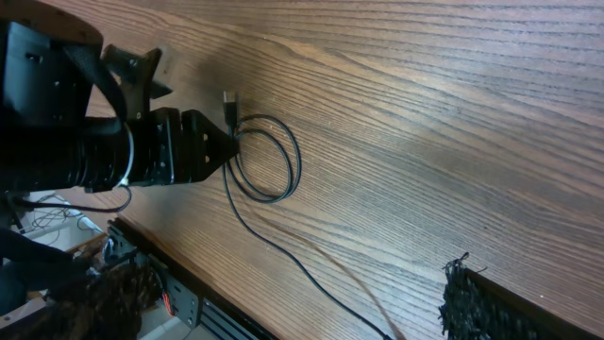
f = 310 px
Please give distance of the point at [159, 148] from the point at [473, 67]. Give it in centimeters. 26.5
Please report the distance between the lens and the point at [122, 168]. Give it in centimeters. 24.7
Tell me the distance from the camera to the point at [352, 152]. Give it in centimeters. 30.2
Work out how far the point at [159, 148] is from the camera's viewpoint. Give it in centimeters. 26.4
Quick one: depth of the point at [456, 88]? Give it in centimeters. 24.4
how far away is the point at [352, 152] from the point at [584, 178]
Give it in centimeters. 17.5
